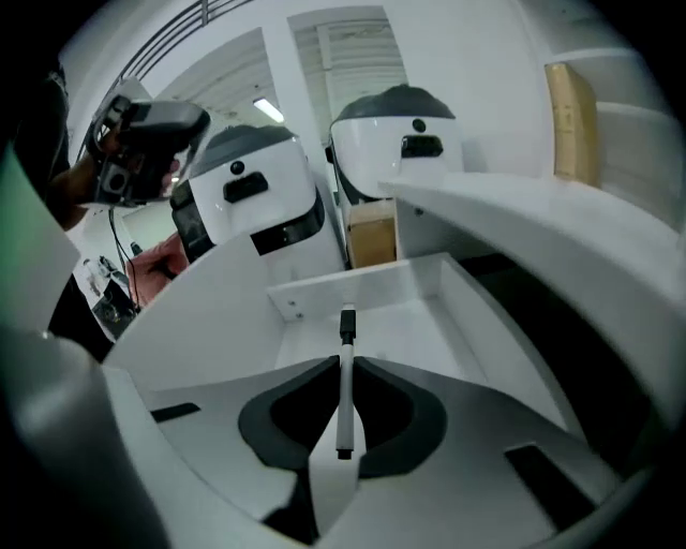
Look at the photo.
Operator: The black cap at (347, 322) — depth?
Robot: That's 12.4 centimetres.
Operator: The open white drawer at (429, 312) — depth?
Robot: That's 24.3 centimetres.
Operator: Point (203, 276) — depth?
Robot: That's 14.0 centimetres.
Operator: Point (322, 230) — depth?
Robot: That's 71.6 centimetres.
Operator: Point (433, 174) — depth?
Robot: That's 51.0 centimetres.
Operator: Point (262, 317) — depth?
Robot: That's 23.0 centimetres.
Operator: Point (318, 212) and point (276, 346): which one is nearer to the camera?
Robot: Pretty sure it's point (276, 346).
